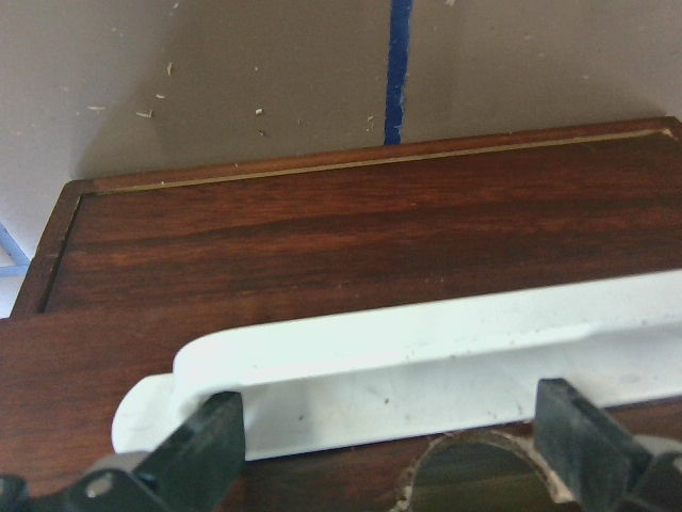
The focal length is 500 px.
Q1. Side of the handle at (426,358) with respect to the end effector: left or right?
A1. Right.

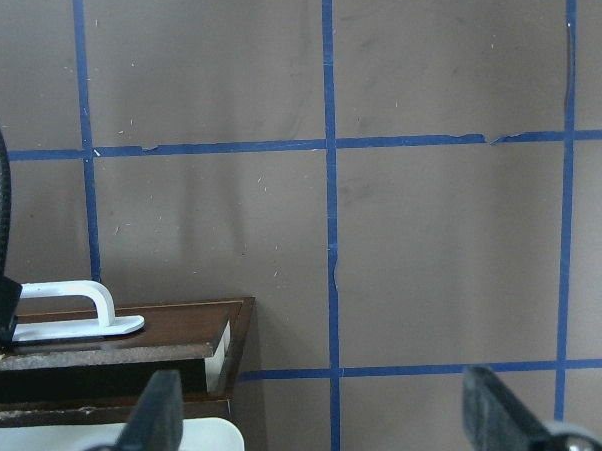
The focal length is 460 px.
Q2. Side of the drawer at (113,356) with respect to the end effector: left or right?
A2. Left.

